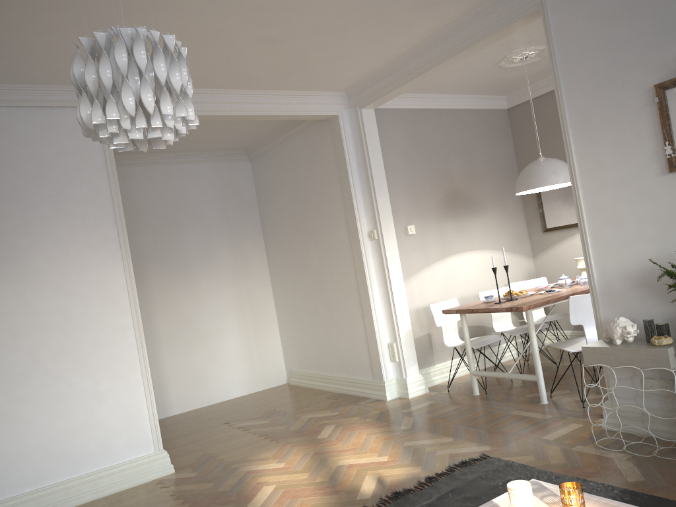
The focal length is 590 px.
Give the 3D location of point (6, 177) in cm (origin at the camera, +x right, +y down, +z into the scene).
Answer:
(-218, -56, 384)

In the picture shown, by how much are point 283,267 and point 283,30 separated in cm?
331

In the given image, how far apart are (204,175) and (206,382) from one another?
2312 mm

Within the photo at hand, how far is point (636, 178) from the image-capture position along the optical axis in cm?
323

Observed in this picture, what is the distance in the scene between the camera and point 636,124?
3.20 metres

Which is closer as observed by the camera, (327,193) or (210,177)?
(327,193)

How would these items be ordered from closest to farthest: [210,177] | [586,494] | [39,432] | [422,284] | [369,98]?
[586,494] < [39,432] < [369,98] < [422,284] < [210,177]

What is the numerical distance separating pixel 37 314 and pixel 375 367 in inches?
111

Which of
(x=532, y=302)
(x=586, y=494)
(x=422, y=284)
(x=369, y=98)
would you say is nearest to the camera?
(x=586, y=494)

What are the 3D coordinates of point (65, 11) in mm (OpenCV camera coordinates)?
(-1403, -1295, 3017)

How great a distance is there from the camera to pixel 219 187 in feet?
22.1

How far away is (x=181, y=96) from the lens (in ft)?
6.23

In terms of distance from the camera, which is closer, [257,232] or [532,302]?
[532,302]

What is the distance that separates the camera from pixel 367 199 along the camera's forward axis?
5341mm

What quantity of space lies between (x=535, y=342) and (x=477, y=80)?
2649 millimetres

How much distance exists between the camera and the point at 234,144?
6468 mm

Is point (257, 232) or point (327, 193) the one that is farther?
point (257, 232)

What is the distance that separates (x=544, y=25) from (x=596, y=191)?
3.54ft

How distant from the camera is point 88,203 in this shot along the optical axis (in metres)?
4.09

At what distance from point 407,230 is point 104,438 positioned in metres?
3.13

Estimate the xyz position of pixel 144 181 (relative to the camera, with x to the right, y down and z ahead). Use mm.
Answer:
(-2079, -868, 6280)

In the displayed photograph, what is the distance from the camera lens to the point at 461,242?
5.94 meters

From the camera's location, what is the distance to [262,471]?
3875mm
